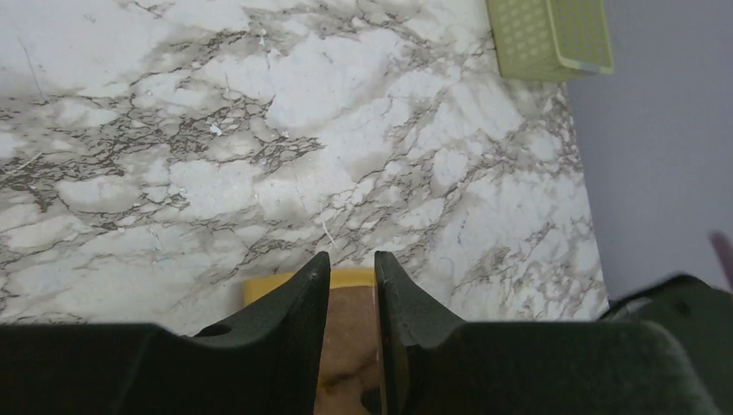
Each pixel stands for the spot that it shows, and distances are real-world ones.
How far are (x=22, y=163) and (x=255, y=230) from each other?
136 mm

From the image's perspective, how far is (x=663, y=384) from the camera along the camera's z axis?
3.1 cm

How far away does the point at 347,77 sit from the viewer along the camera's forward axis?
351mm

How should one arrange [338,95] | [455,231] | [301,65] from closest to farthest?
[301,65] < [338,95] < [455,231]

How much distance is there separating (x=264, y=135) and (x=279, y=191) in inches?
1.78

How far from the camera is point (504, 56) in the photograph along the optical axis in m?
0.52

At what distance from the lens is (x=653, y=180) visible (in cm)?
64.5

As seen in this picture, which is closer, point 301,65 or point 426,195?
point 301,65

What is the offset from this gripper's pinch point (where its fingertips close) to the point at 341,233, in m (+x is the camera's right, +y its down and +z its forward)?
(-0.017, 0.001, 0.182)

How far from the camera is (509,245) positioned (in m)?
0.50

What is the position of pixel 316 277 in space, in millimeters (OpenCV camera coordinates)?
(-16, 19, 112)

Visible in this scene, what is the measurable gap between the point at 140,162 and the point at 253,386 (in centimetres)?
23.1

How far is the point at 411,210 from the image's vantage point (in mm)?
389

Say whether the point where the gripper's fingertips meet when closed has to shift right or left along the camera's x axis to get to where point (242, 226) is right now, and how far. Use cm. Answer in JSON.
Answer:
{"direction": "left", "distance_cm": 8.6}

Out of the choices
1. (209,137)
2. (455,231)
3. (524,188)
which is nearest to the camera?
(209,137)

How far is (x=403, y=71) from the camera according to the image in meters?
0.40

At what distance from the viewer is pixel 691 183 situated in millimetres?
610

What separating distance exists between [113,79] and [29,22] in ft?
0.15

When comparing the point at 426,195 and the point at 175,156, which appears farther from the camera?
the point at 426,195

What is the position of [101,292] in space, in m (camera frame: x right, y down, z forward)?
(-0.157, 0.047, 0.218)

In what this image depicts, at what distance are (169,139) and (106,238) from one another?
0.241ft

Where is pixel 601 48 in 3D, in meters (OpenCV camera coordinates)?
(0.372, -0.263, 0.597)

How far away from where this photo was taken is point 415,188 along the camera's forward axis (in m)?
0.40

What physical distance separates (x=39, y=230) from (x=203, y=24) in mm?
172

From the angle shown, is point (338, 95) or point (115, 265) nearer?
point (115, 265)

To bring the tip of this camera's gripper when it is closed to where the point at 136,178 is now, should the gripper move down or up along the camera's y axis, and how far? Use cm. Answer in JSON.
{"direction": "up", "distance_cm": 4.0}

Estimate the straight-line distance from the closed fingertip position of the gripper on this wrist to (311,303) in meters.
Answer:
0.05
